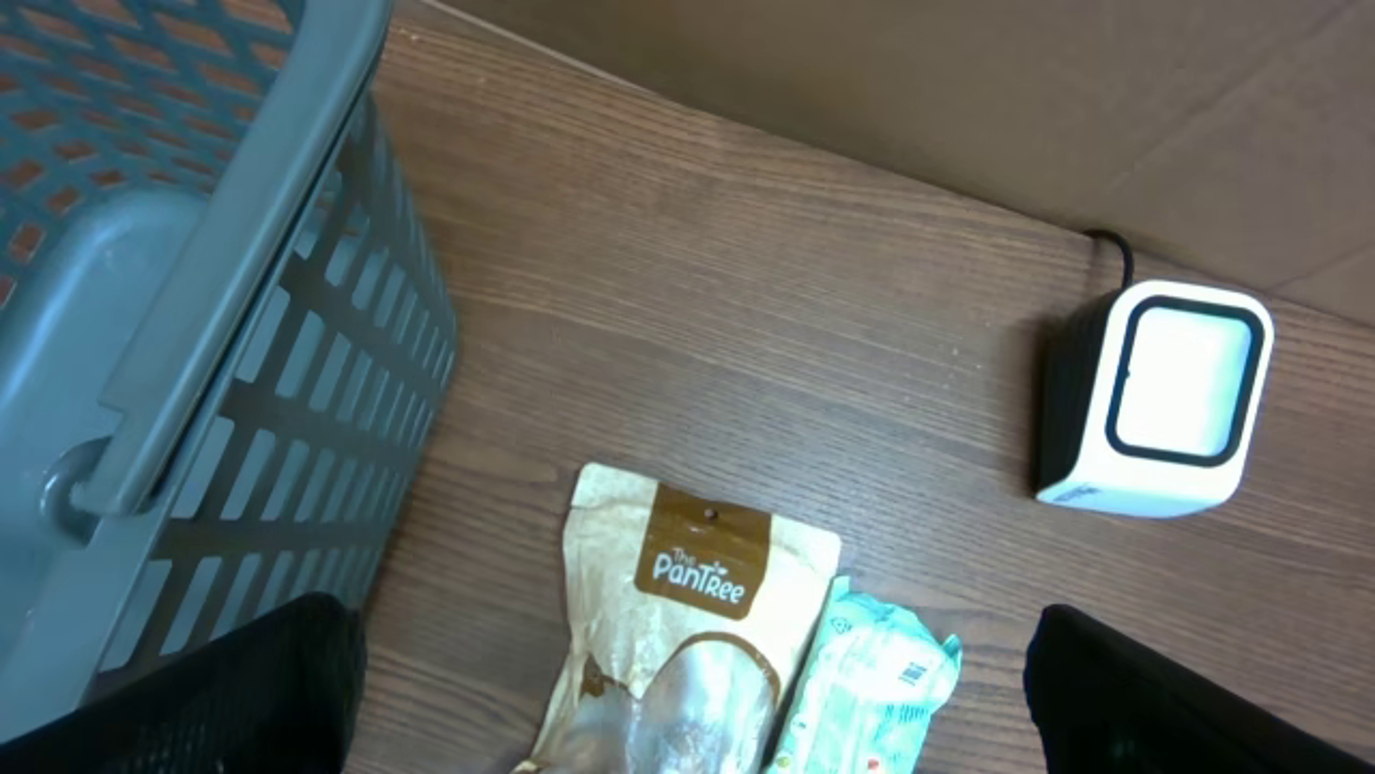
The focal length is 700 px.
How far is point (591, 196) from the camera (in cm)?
44.6
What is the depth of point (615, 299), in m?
0.432
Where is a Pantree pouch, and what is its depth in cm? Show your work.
Pixel: (699, 572)
Edges: (569, 621), (790, 679)
Size in the image = sqrt((790 - 569)^2 + (679 - 621)^2) = 228 px
Physical size ≈ 12.2 cm
Depth = focal length * physical size / size in the image = 700 * 12.2 / 228 = 37.5 cm
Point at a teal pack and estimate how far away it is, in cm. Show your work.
Pixel: (881, 674)
Edges: (801, 672), (931, 718)
Size in the image = sqrt((931 - 801)^2 + (718 - 672)^2) = 138 px
Physical size ≈ 7.6 cm
Depth = focal length * physical size / size in the image = 700 * 7.6 / 138 = 38.6 cm
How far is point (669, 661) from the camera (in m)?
0.352
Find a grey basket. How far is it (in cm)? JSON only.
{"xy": [226, 312], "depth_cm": 14.8}
